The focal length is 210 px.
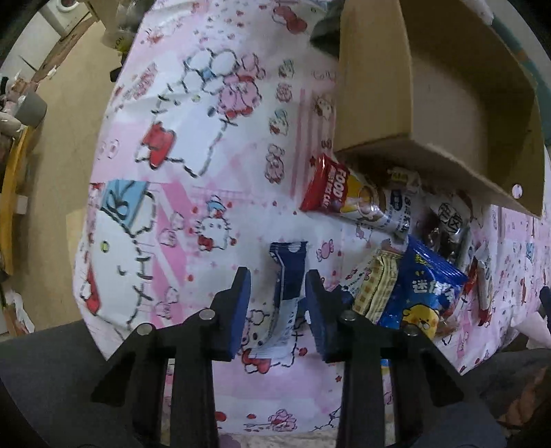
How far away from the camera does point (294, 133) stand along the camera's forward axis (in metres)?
0.156

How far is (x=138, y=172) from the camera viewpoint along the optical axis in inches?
5.43

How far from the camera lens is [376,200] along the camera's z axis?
0.148 meters

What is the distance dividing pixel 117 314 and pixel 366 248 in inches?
8.42

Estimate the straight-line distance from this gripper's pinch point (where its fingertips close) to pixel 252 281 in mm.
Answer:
24

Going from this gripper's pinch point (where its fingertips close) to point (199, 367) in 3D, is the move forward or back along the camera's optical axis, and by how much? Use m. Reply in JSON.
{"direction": "back", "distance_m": 0.079}

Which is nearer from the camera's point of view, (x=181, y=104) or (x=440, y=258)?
(x=440, y=258)

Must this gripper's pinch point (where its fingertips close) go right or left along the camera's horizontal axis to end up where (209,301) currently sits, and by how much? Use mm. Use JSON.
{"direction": "left", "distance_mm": 49}

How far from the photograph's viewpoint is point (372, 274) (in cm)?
13.0

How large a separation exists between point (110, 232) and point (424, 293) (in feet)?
0.795

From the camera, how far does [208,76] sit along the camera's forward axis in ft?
0.501

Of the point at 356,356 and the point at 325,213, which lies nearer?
the point at 356,356

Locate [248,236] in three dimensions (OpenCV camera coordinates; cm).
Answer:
(-2.0, 1.1, 14.7)

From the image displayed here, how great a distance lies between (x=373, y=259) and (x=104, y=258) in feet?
0.691

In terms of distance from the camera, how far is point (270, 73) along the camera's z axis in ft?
0.528

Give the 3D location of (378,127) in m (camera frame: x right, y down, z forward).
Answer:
(0.052, -0.048, 0.092)

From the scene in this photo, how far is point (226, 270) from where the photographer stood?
145 mm

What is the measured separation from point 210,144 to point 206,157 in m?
0.011

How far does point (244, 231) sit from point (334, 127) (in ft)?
0.371

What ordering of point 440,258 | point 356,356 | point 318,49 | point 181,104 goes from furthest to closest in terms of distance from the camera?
1. point 318,49
2. point 181,104
3. point 440,258
4. point 356,356

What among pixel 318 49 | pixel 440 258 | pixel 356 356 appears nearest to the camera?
pixel 356 356

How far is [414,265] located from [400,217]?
0.140 ft

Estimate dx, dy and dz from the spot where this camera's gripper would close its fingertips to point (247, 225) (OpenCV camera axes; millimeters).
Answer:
(-21, -32, 16)

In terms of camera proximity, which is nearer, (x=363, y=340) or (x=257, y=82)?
(x=363, y=340)

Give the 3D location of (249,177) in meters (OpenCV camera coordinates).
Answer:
(-0.019, -0.031, 0.148)

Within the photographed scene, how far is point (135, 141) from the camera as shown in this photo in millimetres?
145

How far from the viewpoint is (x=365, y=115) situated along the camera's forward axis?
10.6cm
